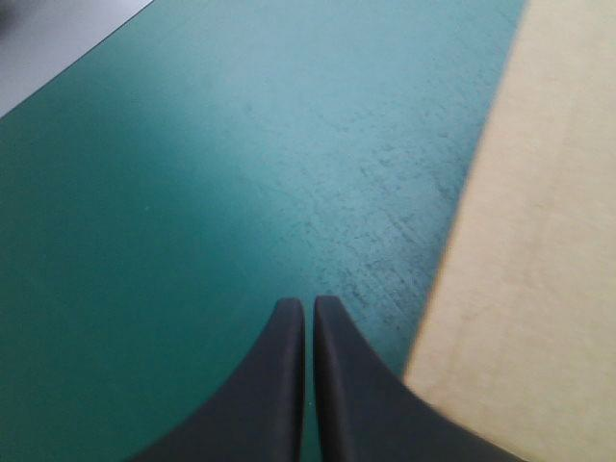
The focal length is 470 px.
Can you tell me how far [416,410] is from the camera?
0.230 feet

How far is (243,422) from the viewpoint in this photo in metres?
0.067

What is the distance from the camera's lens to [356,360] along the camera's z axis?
0.086m

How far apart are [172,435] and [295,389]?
27mm

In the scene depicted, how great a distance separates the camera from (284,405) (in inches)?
2.87

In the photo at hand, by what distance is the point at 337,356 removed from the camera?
87mm

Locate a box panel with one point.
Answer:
(539, 242)

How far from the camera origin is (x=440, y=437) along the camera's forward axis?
0.063 meters

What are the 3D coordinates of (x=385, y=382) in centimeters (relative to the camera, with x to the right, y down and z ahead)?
(1.3, 2.9, 7.9)

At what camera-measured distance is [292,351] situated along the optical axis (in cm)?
9.0

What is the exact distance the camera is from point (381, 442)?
2.42 inches

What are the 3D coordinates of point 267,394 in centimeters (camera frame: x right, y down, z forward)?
(-0.6, 2.9, 7.5)
